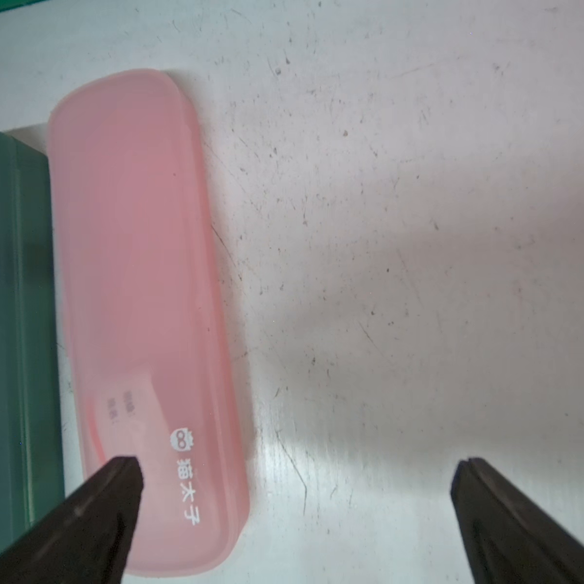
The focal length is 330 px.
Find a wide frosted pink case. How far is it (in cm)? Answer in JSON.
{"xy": [142, 302], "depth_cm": 15.7}
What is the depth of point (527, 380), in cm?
14.1
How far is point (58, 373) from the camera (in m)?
0.18
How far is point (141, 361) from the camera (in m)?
0.15
